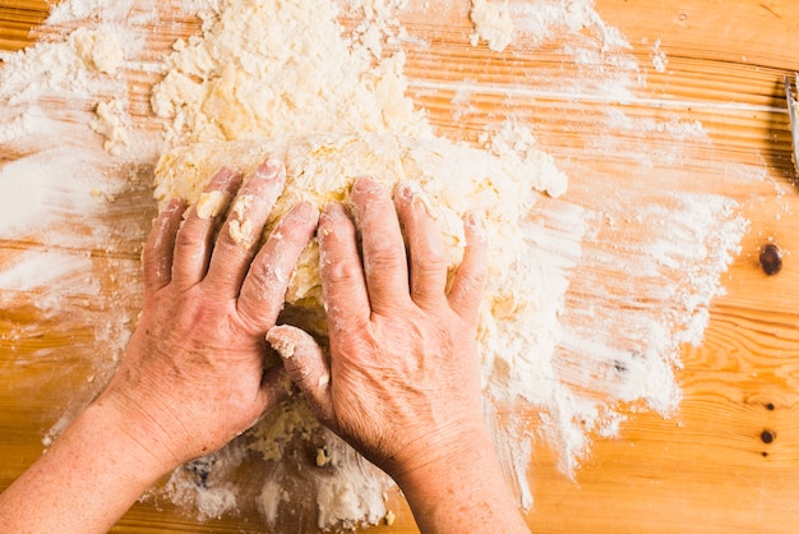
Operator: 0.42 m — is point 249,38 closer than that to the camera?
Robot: Nope
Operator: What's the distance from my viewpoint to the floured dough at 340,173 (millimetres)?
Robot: 532 mm
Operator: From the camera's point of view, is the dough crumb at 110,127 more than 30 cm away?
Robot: Yep
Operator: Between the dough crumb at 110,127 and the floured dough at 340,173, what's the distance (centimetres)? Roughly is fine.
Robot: 17 cm
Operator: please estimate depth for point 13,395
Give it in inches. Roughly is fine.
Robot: 24 in
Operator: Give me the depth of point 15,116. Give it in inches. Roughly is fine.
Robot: 24 in
